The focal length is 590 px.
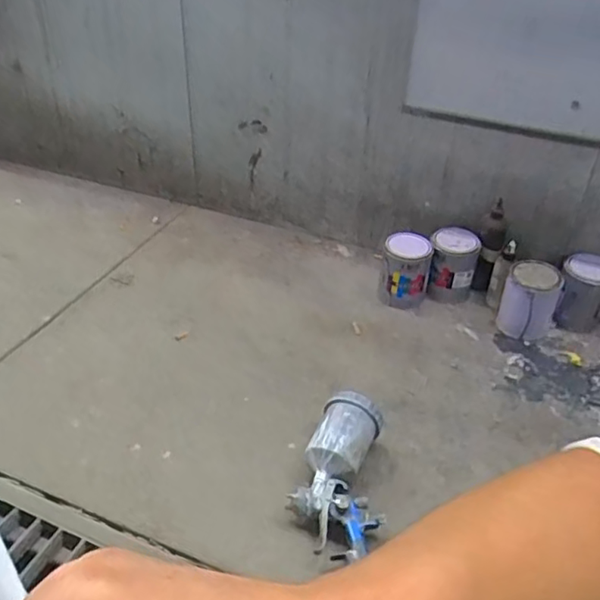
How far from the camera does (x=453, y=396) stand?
1089 millimetres

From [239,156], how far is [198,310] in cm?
48.5

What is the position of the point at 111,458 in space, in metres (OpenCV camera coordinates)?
(-0.313, 0.264, 0.986)

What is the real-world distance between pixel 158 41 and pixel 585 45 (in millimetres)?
942

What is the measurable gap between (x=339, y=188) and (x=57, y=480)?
2.948 ft

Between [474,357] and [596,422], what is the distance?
0.811ft

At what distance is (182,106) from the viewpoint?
150.4 cm

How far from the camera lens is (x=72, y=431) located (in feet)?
3.38

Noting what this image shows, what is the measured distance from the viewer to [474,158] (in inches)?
49.91

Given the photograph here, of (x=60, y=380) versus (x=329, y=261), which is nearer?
(x=60, y=380)

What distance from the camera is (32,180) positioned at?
177.7 centimetres

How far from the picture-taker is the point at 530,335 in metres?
1.24

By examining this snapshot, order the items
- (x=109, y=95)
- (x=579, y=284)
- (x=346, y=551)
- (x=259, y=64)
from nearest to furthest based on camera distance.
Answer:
1. (x=346, y=551)
2. (x=579, y=284)
3. (x=259, y=64)
4. (x=109, y=95)

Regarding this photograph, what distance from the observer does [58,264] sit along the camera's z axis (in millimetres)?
1433

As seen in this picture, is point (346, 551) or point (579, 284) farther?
point (579, 284)

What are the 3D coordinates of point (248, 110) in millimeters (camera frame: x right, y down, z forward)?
(-125, -465, 1455)

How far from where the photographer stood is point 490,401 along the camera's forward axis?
3.576ft

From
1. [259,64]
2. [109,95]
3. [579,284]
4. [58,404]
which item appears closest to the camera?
[58,404]

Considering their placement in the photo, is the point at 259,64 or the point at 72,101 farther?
the point at 72,101

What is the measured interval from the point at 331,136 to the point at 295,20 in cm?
27.0

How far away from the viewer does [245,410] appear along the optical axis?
1.07 meters

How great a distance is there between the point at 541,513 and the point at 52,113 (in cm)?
174.9

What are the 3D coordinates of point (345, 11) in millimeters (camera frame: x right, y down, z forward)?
(96, -602, 1239)
